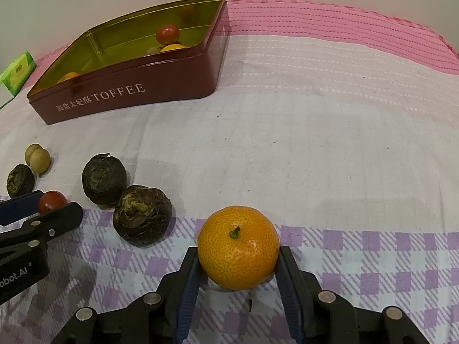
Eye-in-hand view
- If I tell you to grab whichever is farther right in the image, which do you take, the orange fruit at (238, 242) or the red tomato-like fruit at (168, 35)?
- The orange fruit
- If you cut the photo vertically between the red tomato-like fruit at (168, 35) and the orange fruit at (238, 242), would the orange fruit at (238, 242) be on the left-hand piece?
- No
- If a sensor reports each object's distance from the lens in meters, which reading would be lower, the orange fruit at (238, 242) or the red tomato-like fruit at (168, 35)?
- The orange fruit
